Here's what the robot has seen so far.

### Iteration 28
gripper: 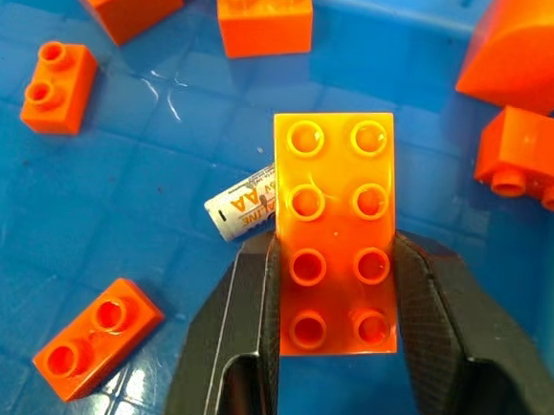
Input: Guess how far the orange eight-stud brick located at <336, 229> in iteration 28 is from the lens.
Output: 90 millimeters
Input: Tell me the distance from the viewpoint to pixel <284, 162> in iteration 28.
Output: 95 millimeters

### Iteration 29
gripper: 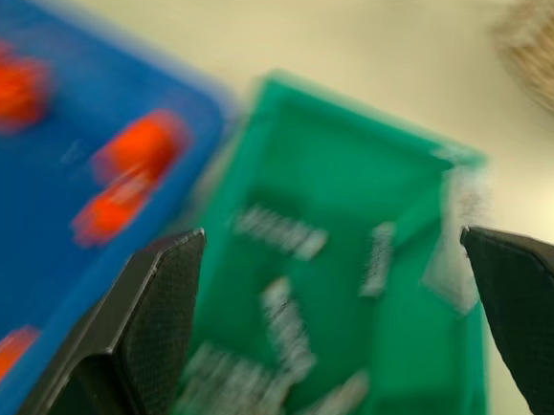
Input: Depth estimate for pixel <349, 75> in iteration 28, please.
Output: 165 millimeters
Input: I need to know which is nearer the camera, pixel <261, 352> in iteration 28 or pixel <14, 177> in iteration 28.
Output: pixel <261, 352> in iteration 28
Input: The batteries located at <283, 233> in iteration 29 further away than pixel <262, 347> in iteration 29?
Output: yes
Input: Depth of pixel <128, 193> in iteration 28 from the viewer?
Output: 151 millimeters
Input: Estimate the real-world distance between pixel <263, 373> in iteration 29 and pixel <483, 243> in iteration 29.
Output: 125 millimeters
